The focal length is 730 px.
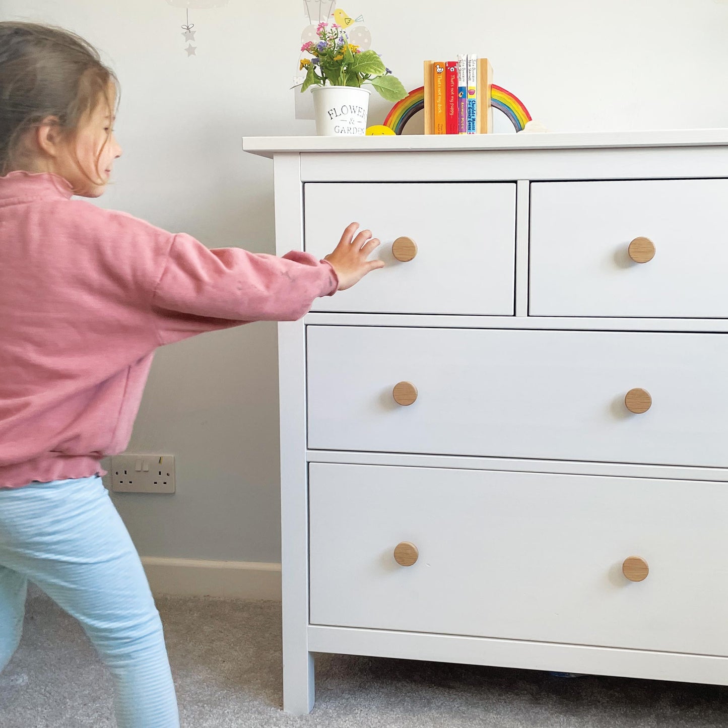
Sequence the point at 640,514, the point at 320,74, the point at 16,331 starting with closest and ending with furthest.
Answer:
the point at 16,331, the point at 640,514, the point at 320,74

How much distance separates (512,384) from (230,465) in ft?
2.60

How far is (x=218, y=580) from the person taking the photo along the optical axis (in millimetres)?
1689

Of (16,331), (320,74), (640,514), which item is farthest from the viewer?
(320,74)

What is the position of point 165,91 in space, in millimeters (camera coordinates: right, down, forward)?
(-427, -586, 1579)

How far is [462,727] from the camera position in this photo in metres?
1.20

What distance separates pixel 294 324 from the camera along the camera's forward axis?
115cm

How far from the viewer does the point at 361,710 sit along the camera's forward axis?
1256mm

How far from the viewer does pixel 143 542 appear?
172 centimetres

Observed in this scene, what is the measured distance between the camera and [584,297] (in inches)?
42.8

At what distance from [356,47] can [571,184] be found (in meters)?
0.49

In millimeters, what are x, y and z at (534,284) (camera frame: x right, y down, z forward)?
(255, -118, 1095)

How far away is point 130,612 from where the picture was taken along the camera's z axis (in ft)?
2.96

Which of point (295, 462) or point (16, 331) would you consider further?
point (295, 462)

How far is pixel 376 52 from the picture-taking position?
1.50 meters

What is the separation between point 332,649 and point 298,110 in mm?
1057

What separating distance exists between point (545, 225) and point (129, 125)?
988 millimetres

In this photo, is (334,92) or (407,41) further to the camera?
(407,41)

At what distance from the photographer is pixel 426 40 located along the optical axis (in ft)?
4.86

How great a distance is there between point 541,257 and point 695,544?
49 centimetres

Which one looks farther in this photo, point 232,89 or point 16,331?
point 232,89

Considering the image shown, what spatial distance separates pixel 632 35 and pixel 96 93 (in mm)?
1060

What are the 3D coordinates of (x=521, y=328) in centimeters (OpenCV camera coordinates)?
(24, -5, 111)
